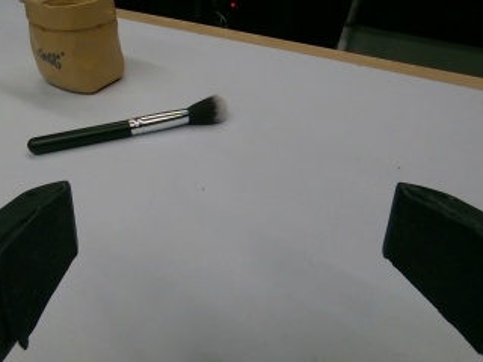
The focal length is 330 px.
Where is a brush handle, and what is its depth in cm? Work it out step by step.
Location: (74, 139)
Edges: (28, 147), (130, 128)
Apparent size = sqrt((130 - 28)**2 + (147 - 128)**2) = 104 px
Actual size ~ 7.3 cm
Distance from the camera = focal length * actual size / apparent size = 330 * 7.3 / 104 = 23.2 cm
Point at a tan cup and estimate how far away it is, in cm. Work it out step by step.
Location: (74, 42)
Edges: (31, 50), (118, 37)
Apparent size = sqrt((118 - 31)**2 + (50 - 37)**2) = 88 px
Actual size ~ 8.0 cm
Distance from the camera = focal length * actual size / apparent size = 330 * 8.0 / 88 = 30.0 cm
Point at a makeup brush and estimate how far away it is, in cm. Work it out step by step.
Location: (206, 112)
Edges: (32, 152), (226, 106)
Apparent size = sqrt((226 - 32)**2 + (152 - 106)**2) = 199 px
Actual size ~ 14.7 cm
Distance from the camera = focal length * actual size / apparent size = 330 * 14.7 / 199 = 24.4 cm
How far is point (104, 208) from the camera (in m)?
0.198
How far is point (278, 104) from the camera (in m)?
0.293
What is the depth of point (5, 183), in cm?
21.5
